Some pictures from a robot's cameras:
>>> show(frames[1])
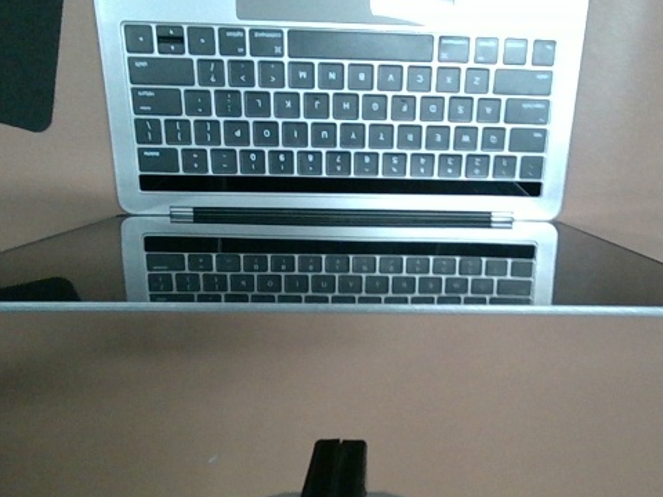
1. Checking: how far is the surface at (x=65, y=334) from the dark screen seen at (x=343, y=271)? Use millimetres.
about 251 mm
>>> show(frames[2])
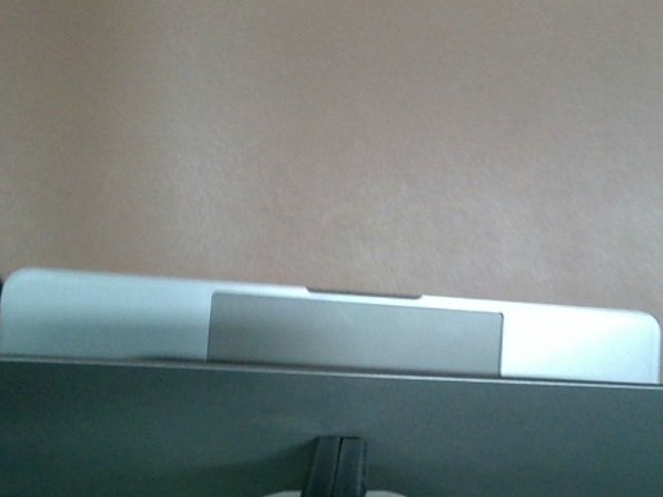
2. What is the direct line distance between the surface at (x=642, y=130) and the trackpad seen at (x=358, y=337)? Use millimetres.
about 185 mm
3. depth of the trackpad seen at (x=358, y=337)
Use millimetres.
about 245 mm
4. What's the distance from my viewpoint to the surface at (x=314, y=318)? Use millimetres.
about 245 mm
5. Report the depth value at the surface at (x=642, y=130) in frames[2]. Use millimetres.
about 270 mm
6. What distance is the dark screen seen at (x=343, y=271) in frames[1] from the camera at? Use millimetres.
about 260 mm
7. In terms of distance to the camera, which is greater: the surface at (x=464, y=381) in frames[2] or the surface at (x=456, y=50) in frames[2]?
the surface at (x=456, y=50) in frames[2]
